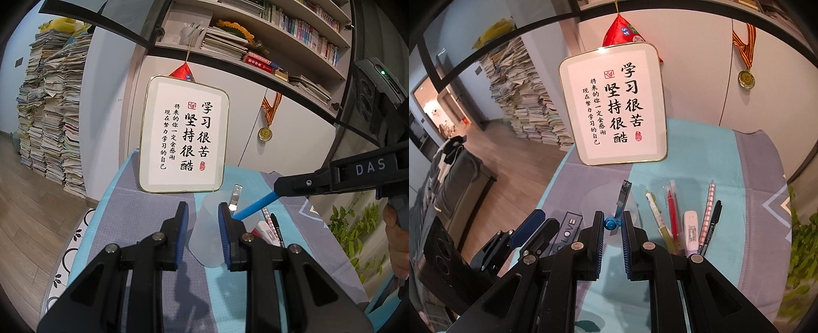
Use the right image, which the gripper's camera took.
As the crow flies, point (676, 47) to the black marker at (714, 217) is 48.4 cm.
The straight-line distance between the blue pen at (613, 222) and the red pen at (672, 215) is 16.3 cm.
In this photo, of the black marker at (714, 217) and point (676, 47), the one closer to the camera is the black marker at (714, 217).
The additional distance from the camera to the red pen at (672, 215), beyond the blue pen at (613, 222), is 12.5 cm.
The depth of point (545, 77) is 57.4 cm.
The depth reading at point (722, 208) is 23.6 cm.
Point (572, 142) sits 110.3 cm from the camera.
